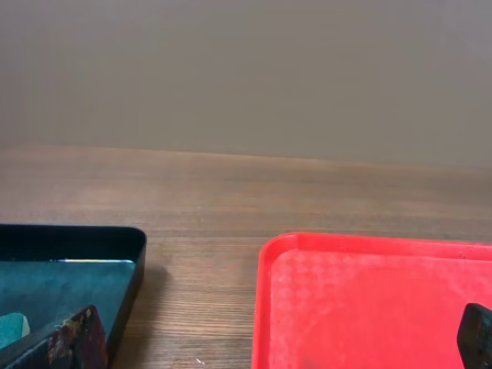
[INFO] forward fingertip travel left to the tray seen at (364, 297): 19.4 cm.
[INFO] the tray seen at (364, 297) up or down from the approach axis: Down.
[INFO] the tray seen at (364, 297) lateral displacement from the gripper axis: 7.8 cm right.
